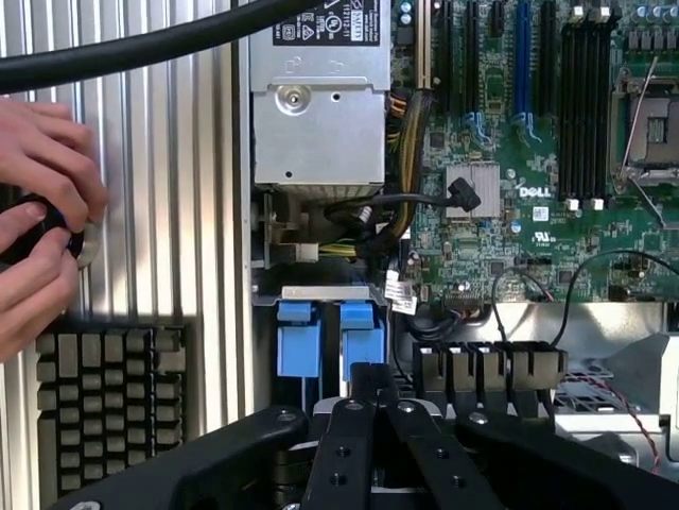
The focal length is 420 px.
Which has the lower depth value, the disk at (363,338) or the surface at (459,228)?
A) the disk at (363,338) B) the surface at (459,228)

A)

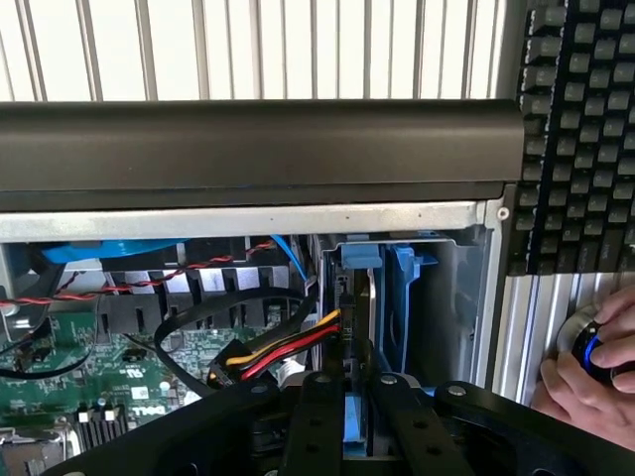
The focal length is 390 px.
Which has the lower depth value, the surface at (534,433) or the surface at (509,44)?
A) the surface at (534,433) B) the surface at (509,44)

A)

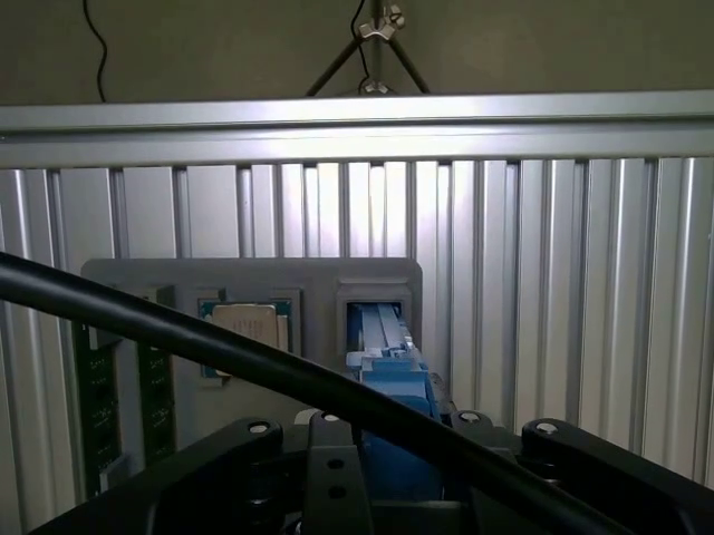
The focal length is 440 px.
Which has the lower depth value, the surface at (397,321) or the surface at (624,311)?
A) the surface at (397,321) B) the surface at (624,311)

A)

